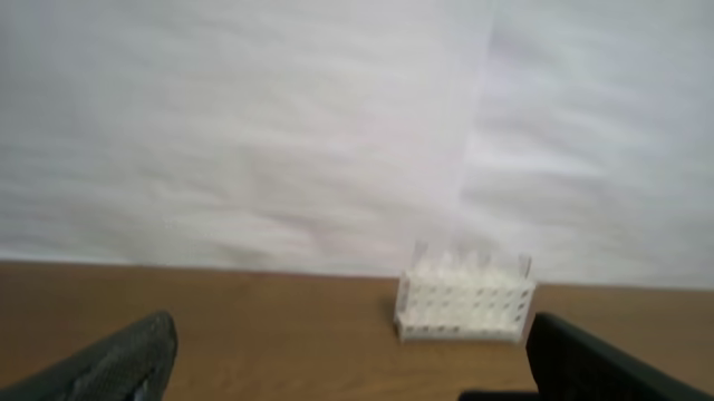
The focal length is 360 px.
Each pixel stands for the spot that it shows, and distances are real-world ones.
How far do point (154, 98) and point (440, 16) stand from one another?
0.462 meters

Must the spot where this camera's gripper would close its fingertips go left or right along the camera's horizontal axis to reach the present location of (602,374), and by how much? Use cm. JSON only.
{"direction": "right", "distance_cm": 4.8}

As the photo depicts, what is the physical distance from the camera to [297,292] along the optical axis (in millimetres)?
590

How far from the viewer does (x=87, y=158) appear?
0.566 meters

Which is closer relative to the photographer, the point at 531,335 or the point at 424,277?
the point at 531,335

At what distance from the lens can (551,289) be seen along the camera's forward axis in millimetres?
695

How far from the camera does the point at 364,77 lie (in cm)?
57.9

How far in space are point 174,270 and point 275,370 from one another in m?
0.306

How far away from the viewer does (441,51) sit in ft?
1.905

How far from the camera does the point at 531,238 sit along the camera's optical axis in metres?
0.693

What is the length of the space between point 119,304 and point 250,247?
0.208m

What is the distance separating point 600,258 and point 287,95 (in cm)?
68.6

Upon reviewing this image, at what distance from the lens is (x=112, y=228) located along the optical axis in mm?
601

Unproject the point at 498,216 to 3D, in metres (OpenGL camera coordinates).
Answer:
(0.277, -0.028, -0.672)

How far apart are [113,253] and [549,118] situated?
79.0 centimetres

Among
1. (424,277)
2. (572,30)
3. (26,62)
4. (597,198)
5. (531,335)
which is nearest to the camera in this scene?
(531,335)

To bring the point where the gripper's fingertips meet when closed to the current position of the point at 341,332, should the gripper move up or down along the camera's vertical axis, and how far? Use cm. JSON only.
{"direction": "down", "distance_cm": 14.5}

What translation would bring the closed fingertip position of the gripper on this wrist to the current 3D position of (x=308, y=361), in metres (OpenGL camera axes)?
(-0.050, -0.158, -0.340)

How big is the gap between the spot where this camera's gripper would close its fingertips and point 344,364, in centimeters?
37.7

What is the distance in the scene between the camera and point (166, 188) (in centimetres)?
59.3

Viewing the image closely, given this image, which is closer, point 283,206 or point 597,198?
point 283,206

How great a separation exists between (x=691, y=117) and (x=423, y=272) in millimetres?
604

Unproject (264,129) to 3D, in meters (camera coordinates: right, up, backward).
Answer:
(-0.136, 0.116, -0.584)

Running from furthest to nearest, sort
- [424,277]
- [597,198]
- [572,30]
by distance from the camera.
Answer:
[597,198], [572,30], [424,277]

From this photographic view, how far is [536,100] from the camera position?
619 mm

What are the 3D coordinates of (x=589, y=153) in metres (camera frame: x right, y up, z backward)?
(0.440, 0.089, -0.657)

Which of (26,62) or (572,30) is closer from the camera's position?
(26,62)
